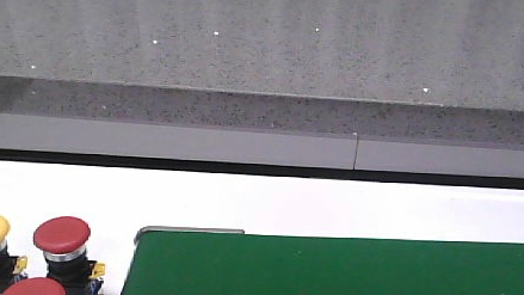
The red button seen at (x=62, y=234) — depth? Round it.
42 centimeters

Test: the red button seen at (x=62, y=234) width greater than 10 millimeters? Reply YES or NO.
YES

